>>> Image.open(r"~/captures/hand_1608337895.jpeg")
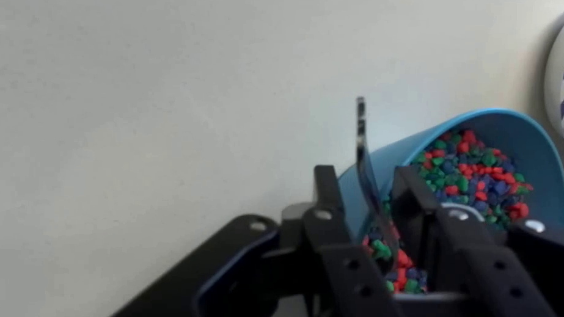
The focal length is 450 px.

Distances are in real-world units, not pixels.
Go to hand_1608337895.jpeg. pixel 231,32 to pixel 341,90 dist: 7 cm.
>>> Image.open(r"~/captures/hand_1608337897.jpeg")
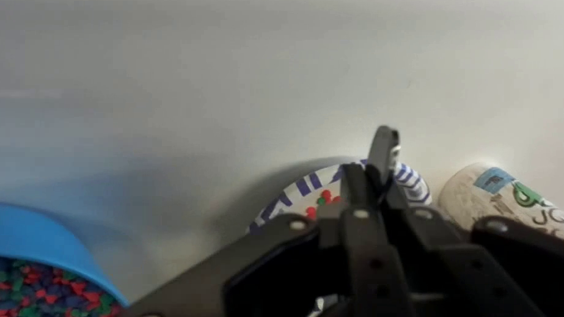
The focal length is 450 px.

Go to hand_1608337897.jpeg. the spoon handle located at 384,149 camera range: 15 cm.
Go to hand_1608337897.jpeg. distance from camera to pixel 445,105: 32 cm.
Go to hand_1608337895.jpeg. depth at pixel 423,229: 14 cm.
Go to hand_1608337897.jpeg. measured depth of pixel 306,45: 26 cm.
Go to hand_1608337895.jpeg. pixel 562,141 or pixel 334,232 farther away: Pixel 562,141.
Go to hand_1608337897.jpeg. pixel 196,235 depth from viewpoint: 32 cm.
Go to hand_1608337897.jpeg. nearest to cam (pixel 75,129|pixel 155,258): Pixel 75,129.
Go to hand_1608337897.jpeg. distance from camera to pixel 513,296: 9 cm.
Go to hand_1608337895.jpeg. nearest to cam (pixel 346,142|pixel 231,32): Pixel 231,32.
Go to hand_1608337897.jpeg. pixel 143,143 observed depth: 27 cm.
